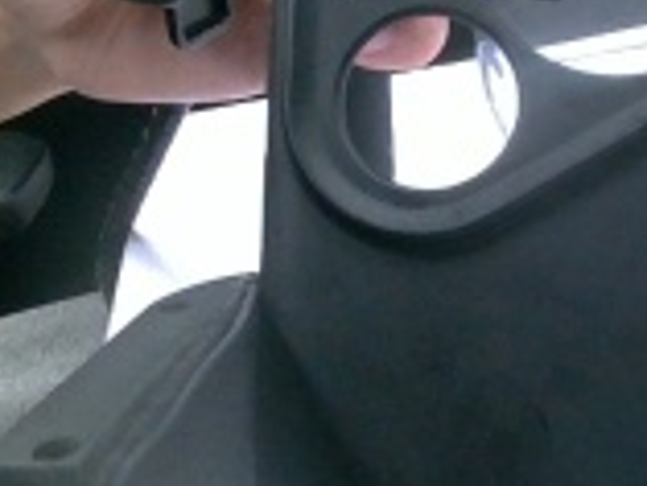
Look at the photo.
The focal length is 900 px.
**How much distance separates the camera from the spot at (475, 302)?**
approximately 81 mm

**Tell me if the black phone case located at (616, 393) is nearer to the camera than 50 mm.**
no

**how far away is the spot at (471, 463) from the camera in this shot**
approximately 81 mm

